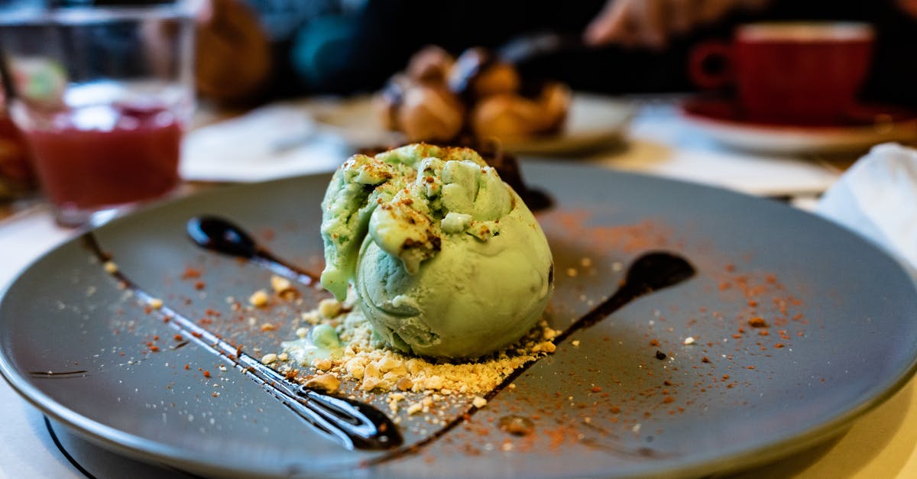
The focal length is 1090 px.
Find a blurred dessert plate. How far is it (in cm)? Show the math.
Pixel: (574, 137)
Edges: (318, 126), (623, 126)
Size in the image = 623 - 318 = 305 px
Actual size ≈ 17.1 cm
Distance = focal length · actual size / size in the image = 1090 · 17.1 / 305 = 61.1 cm
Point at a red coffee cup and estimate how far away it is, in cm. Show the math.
Pixel: (789, 68)
Edges: (688, 72), (868, 66)
Size in the image = √((868 - 688)² + (72 - 66)²) = 180 px
Actual size ≈ 9.8 cm
Distance = focal length · actual size / size in the image = 1090 · 9.8 / 180 = 59.3 cm
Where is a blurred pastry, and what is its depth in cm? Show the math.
Pixel: (521, 114)
Edges: (471, 122), (568, 105)
Size in the image = √((568 - 471)² + (122 - 105)²) = 98 px
Actual size ≈ 5.3 cm
Distance = focal length · actual size / size in the image = 1090 · 5.3 / 98 = 58.9 cm
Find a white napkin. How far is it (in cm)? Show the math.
Pixel: (260, 147)
Edges: (183, 154), (338, 143)
Size in the image = √((338 - 183)² + (154 - 143)²) = 155 px
Actual size ≈ 8.9 cm
Distance = focal length · actual size / size in the image = 1090 · 8.9 / 155 = 62.6 cm
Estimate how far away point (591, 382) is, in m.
0.357
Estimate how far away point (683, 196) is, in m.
0.475
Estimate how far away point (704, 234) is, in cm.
44.8
